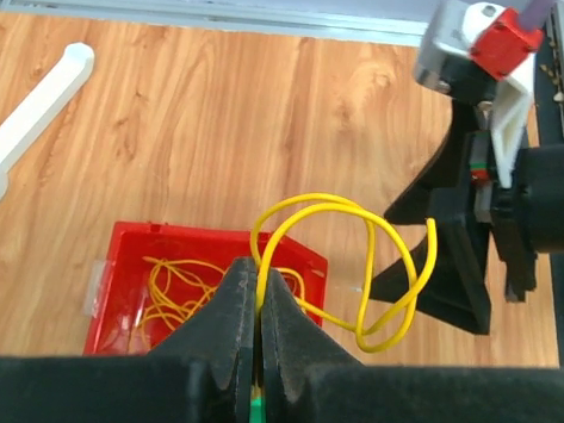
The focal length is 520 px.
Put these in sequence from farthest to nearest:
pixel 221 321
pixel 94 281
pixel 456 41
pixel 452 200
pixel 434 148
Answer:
1. pixel 434 148
2. pixel 94 281
3. pixel 452 200
4. pixel 456 41
5. pixel 221 321

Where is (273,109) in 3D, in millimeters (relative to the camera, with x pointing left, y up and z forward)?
(10, 111, 556)

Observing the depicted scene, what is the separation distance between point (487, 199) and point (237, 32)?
439mm

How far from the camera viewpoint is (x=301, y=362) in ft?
0.262

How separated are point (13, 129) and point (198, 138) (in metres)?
0.191

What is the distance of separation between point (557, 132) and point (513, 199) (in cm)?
37.6

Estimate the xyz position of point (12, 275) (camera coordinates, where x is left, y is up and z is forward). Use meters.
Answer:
(0.257, -0.061, 0.477)

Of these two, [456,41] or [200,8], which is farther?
[200,8]

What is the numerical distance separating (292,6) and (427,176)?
0.419 meters

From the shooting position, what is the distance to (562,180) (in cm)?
24.5

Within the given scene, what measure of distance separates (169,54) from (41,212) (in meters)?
0.227

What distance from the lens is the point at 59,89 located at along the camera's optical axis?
1.772ft

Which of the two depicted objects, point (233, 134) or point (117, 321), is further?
point (233, 134)

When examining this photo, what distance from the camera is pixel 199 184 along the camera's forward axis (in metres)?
0.519

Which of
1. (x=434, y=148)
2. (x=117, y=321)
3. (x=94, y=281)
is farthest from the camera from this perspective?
(x=434, y=148)

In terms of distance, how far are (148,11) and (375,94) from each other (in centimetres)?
29.8

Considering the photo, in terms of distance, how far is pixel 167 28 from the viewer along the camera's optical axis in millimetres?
599

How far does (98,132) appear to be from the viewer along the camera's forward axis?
0.541 meters

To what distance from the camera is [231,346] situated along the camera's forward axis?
0.282 feet

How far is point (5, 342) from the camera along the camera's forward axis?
1.484 ft

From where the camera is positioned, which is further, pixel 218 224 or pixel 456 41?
pixel 218 224

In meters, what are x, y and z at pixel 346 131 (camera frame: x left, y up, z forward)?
(-0.067, 0.084, 0.545)

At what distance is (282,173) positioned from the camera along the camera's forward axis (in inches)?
20.68
